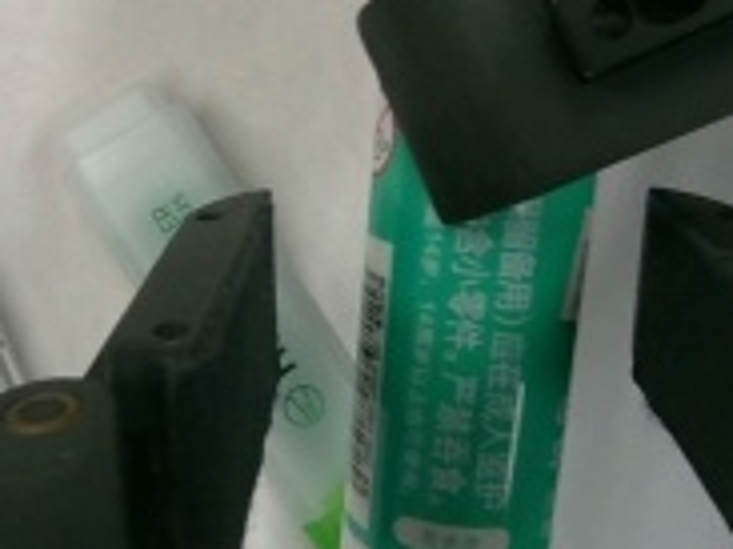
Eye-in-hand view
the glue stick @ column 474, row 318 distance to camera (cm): 9.0
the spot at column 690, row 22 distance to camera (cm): 7.0
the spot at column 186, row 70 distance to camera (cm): 16.5
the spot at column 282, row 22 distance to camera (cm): 16.7
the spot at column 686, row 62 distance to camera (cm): 7.3
